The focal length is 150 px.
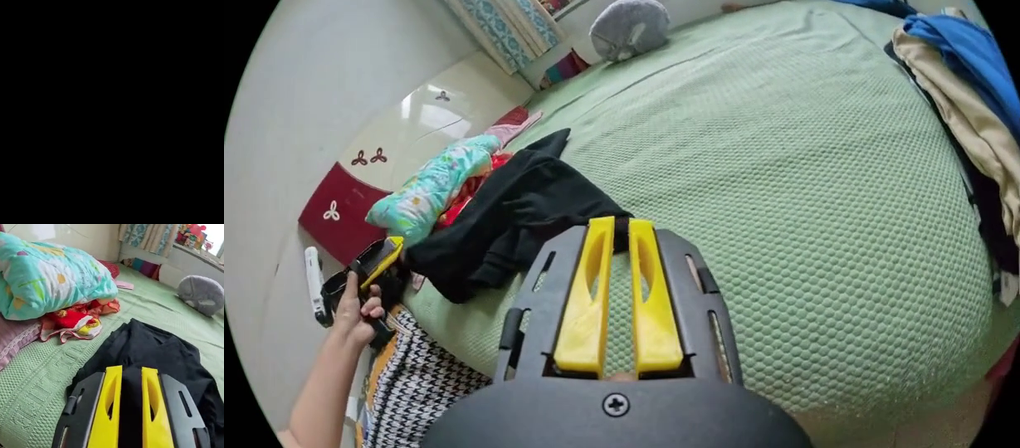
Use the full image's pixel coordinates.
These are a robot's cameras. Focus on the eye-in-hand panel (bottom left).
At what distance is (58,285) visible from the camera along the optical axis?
364 millimetres

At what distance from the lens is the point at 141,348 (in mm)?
416

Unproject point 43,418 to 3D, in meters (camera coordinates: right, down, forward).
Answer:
(-0.143, 0.153, 0.247)

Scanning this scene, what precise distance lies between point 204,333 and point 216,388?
0.50m

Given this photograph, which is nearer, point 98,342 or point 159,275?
point 98,342

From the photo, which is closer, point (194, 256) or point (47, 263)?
point (47, 263)

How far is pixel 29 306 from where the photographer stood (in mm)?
306

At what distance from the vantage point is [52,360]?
37.4cm

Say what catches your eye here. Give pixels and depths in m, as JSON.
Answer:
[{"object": "green bed cover", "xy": [35, 384], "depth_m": 0.302}, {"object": "folded turquoise quilt", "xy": [41, 273], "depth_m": 0.317}, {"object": "black short sleeve", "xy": [173, 357], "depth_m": 0.422}]

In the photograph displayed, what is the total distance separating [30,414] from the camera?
0.25 m

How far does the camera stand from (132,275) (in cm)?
141.9

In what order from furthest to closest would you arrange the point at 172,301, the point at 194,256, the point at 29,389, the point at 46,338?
the point at 194,256
the point at 172,301
the point at 46,338
the point at 29,389

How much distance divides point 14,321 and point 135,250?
159.4 cm

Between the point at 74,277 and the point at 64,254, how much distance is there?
0.346 feet

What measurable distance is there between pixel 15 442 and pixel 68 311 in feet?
1.25

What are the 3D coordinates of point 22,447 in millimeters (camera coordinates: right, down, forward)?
(-190, 199, 206)

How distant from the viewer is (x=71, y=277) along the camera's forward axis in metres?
0.41

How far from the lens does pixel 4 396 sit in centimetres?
25.8
